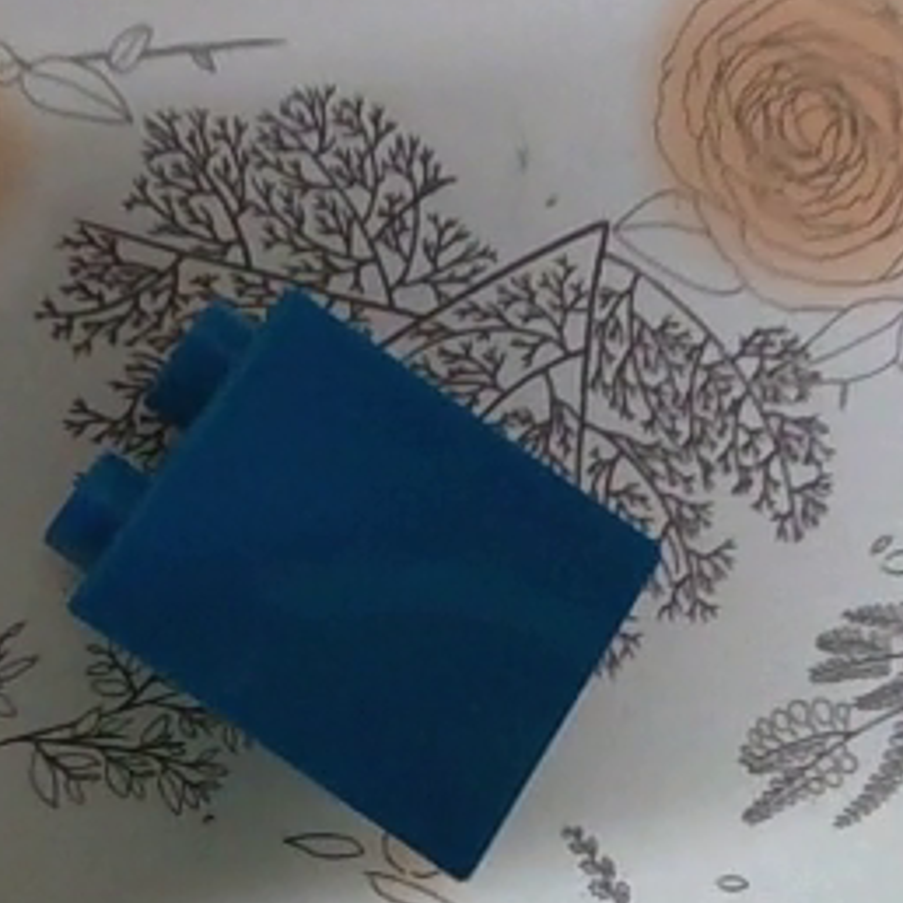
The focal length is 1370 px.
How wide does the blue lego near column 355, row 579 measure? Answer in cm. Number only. 3.8
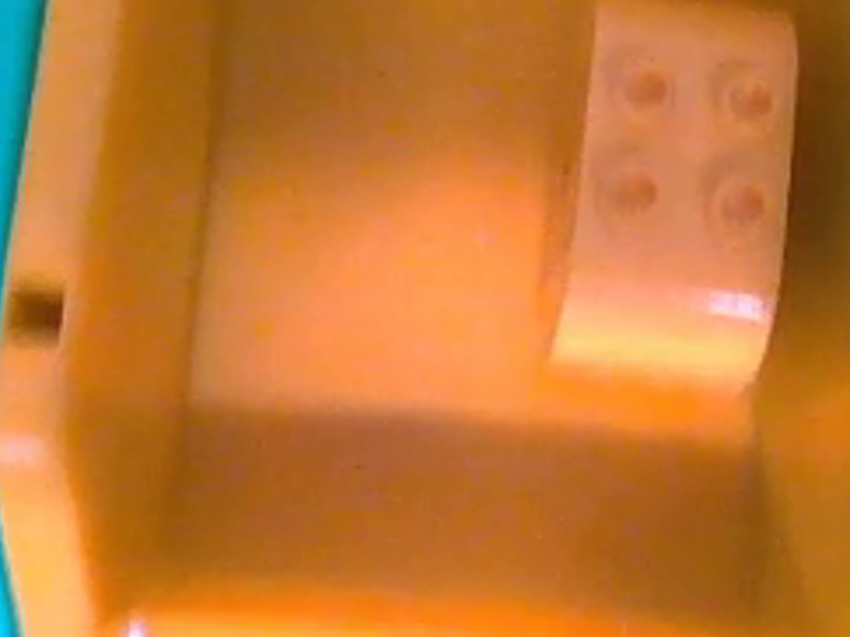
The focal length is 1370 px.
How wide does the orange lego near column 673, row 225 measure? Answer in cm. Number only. 3.0
